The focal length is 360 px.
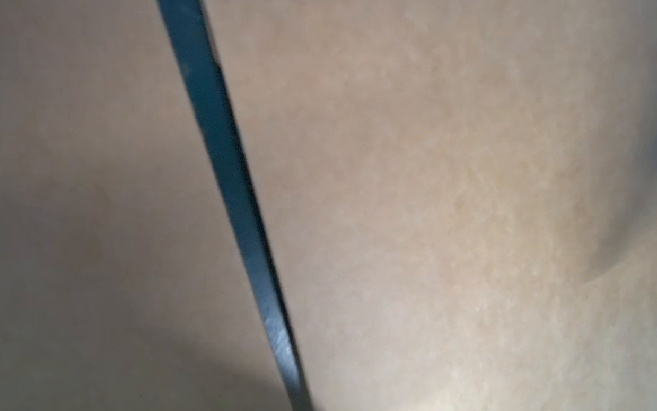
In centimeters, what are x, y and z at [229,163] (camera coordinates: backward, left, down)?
(-7.7, 2.1, -0.8)

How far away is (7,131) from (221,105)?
3.8 cm

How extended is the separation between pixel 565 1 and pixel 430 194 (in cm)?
6.2

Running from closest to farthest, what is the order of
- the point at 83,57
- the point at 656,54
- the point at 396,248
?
1. the point at 83,57
2. the point at 396,248
3. the point at 656,54

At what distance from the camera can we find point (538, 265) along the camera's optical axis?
0.117m

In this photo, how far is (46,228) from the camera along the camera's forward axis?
6.6 cm

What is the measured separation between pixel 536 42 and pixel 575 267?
0.233 ft

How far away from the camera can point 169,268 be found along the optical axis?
2.91 inches

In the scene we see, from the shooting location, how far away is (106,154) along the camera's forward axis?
0.226 ft

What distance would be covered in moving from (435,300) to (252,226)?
5.7 cm

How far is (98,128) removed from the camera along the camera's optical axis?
0.068m

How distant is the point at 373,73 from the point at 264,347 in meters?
0.066

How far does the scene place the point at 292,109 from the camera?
7.9cm

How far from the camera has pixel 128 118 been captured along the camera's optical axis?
7.0cm

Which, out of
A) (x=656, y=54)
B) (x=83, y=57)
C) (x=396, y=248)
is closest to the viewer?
(x=83, y=57)

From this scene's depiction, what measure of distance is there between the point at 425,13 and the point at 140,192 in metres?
0.074

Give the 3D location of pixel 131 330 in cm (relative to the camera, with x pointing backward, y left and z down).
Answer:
(-7.3, 4.2, 2.5)

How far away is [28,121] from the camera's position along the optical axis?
6.4 centimetres

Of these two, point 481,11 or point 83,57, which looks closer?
point 83,57

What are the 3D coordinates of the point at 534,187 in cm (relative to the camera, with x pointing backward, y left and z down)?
(-11.1, -6.2, -0.4)

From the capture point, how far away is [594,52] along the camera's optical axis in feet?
0.368
